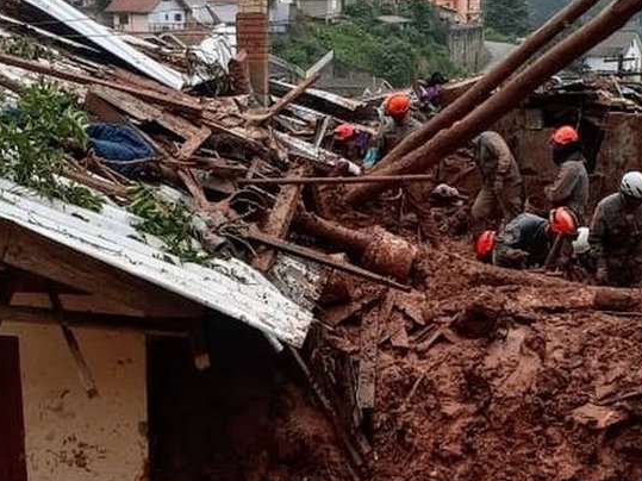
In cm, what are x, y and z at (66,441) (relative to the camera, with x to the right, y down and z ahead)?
(-165, 130, 609)

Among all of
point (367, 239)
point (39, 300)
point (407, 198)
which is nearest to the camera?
point (39, 300)

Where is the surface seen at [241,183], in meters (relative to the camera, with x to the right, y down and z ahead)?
(-0.61, -0.43, 7.24)

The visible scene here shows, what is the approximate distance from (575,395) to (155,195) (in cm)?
303

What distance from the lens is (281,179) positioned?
740cm

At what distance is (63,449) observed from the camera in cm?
610

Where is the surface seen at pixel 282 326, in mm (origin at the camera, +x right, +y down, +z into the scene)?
(-192, 435, 4776)

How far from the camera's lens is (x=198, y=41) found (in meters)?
15.0

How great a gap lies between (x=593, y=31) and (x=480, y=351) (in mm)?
2664

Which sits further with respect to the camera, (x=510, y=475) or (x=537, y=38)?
(x=537, y=38)

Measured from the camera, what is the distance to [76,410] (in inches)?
237

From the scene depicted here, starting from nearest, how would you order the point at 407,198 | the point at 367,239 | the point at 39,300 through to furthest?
the point at 39,300
the point at 367,239
the point at 407,198

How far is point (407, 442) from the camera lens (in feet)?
20.6

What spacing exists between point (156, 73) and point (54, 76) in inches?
80.4

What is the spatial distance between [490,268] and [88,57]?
4884 mm

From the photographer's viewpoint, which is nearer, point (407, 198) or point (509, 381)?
point (509, 381)

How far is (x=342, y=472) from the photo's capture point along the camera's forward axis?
618 centimetres

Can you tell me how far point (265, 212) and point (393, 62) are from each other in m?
36.3

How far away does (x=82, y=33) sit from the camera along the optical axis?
1030cm

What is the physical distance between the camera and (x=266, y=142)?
8369 mm

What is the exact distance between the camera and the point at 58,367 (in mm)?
5944

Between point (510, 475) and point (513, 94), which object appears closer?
point (510, 475)

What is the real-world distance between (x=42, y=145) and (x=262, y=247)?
5.12 ft
